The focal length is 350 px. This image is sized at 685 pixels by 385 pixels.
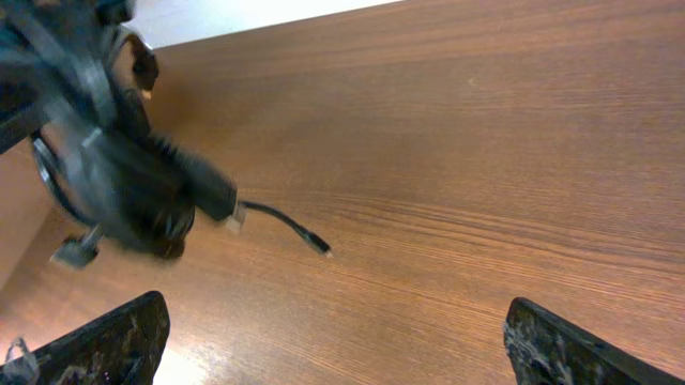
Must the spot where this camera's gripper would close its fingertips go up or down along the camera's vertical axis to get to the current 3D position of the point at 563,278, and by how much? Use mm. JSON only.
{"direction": "down", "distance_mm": 49}

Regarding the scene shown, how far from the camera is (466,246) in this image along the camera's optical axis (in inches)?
15.00

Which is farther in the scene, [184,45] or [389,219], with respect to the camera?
[184,45]

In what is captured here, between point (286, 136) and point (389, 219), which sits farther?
point (286, 136)

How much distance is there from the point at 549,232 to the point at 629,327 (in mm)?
100

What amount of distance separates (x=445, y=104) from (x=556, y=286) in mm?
263

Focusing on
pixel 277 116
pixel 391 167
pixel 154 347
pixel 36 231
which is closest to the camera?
pixel 154 347

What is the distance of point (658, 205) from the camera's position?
322 mm

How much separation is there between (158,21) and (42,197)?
51.3 centimetres

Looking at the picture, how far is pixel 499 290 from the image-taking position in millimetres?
348

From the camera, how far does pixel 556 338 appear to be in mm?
75

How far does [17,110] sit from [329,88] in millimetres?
485

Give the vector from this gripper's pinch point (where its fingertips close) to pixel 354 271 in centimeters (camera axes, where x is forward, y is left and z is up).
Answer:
(32.9, -1.9, -6.3)

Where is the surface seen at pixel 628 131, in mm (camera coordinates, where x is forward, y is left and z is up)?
(361, -304, 63)

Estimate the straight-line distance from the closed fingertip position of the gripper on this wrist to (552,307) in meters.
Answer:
0.31

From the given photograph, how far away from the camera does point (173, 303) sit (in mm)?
527

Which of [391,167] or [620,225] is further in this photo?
[391,167]

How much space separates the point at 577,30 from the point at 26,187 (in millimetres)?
1102

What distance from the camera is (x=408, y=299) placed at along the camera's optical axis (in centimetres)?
38.2

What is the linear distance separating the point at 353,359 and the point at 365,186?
213 millimetres

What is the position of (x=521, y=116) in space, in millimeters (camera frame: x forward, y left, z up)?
(420, -221, 91)

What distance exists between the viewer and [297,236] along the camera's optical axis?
1.590ft

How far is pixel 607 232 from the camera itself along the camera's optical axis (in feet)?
1.08

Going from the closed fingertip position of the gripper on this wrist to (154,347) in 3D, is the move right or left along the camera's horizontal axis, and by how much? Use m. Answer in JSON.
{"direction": "left", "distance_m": 0.047}

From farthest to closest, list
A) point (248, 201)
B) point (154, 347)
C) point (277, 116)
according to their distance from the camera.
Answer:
point (277, 116)
point (248, 201)
point (154, 347)

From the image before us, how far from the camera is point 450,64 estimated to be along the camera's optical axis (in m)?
0.50

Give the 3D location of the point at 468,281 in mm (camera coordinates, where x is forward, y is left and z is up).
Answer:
(364, -135, -96)
